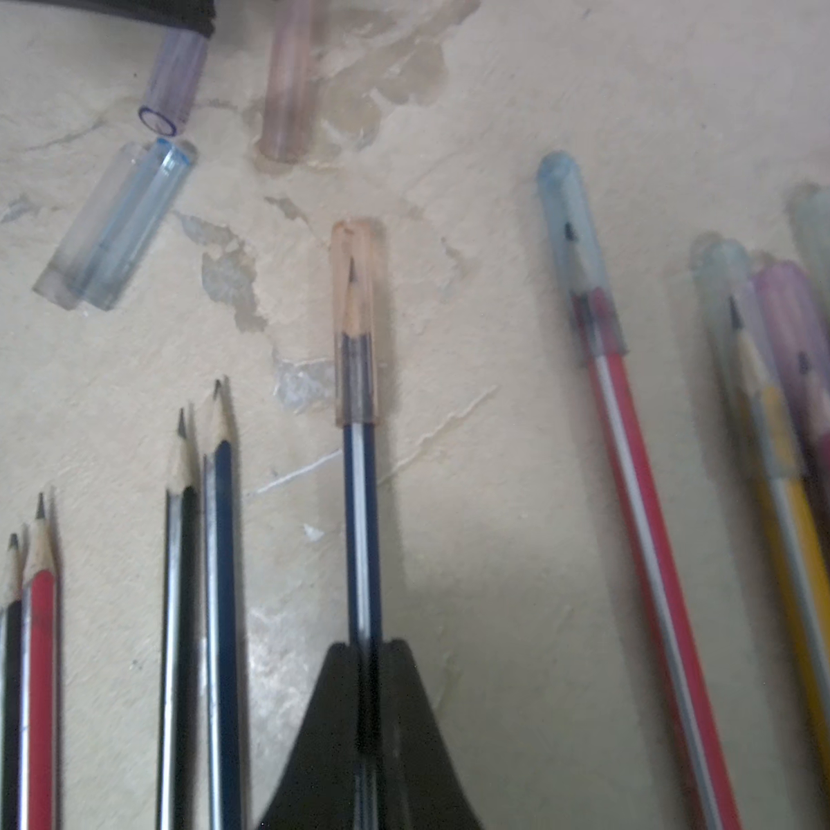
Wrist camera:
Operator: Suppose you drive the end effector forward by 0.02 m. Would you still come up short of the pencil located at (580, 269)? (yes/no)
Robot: Yes
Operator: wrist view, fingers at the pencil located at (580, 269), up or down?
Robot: Up
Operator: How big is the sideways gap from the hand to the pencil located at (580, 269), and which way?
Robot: 0.047 m right
